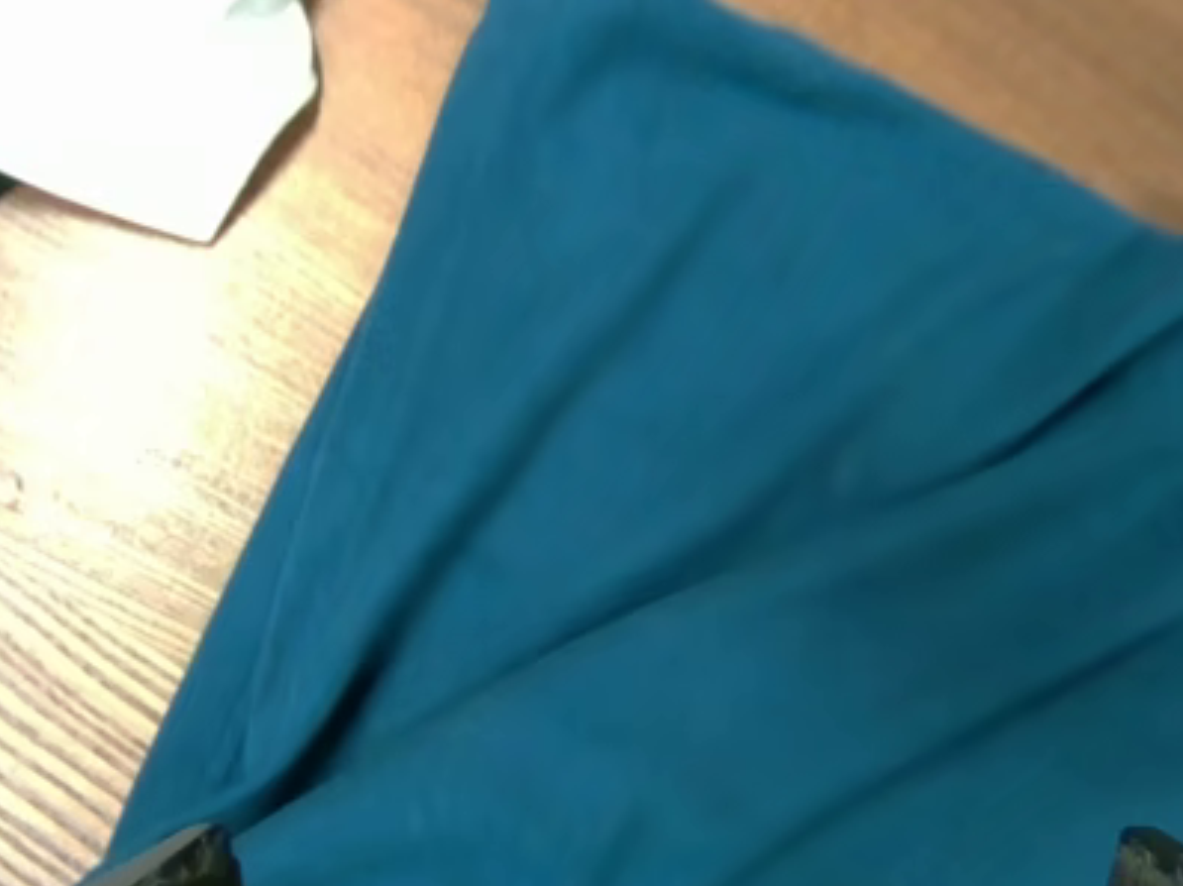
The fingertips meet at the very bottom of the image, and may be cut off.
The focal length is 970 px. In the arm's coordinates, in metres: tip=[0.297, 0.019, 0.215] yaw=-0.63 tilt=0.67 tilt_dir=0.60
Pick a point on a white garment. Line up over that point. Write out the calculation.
White garment: at (123, 99)
Going straight down, the gripper lands at: (503, 757)
Error right in the image ≈ -0.127 m
Error up in the image ≈ 0.200 m
Image right, in the arm's axes = (cos(yaw), sin(yaw)) = (cos(-0.63), sin(-0.63)) = (0.808, -0.589)
Image up, in the arm's axes = (-sin(yaw), cos(yaw)) = (0.589, 0.808)
Move = error right * image right + error up * image up = -0.127 * (0.808, -0.589) + 0.200 * (0.589, 0.808) = (0.015, 0.236) m
Target = tip + move = (0.297, 0.019) + (0.015, 0.236) = (0.312, 0.255) m
Distance to move = sqrt(0.015^2 + 0.236^2) = 0.236 m
Lined up already (within 0.02 m)? 0.236 >= 0.02, so no
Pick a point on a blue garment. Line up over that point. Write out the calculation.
Blue garment: at (890, 527)
Going straight down, the gripper lands at: (503, 757)
Error right in the image ≈ 0.134 m
Error up in the image ≈ 0.079 m
Image right, in the arm's axes = (cos(yaw), sin(yaw)) = (cos(-0.63), sin(-0.63)) = (0.808, -0.589)
Image up, in the arm's axes = (-sin(yaw), cos(yaw)) = (0.589, 0.808)
Move = error right * image right + error up * image up = 0.134 * (0.808, -0.589) + 0.079 * (0.589, 0.808) = (0.155, -0.015) m
Target = tip + move = (0.297, 0.019) + (0.155, -0.015) = (0.452, 0.004) m
Distance to move = sqrt(0.155^2 + (-0.015)^2) = 0.156 m
Lined up already (within 0.02 m)? 0.156 >= 0.02, so no
